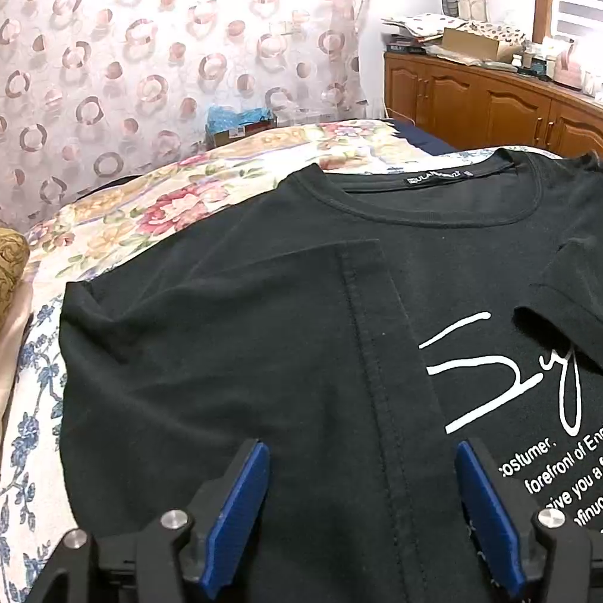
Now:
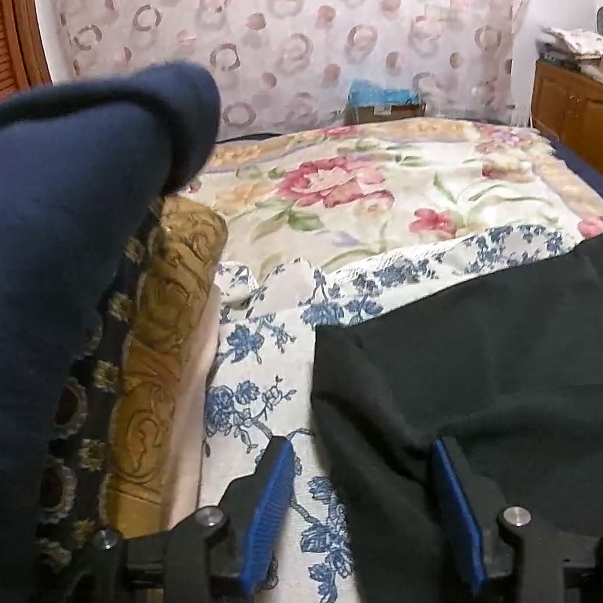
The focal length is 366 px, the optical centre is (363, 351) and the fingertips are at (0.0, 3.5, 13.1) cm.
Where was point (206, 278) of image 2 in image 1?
[11, 271]
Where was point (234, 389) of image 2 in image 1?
[35, 341]
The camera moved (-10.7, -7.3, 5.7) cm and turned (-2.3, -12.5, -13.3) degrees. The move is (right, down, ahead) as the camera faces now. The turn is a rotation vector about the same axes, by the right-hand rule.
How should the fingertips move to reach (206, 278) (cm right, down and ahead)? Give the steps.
Match in image 1: (11, 271)
Lens distortion: too large to triangulate
Depth by eye ≈ 13.6 cm
Right of the camera ≈ -6.3 cm
Down from the camera ≈ -3.0 cm
Offset = (right, down, depth) - fingertips = (-6.3, -3.0, 13.6) - (0.0, 3.5, 13.1) = (-6.3, -6.5, 0.5) cm
Between the fingers? no
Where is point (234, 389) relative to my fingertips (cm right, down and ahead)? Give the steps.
Match in image 1: (35, 341)
Lens distortion: too large to triangulate
Depth by eye ≈ 14.8 cm
Right of the camera ≈ -5.5 cm
Down from the camera ≈ 1.6 cm
Offset = (right, down, depth) - fingertips = (-5.5, 1.6, 14.8) - (0.0, 3.5, 13.1) = (-5.5, -1.9, 1.7) cm
Between the fingers? no
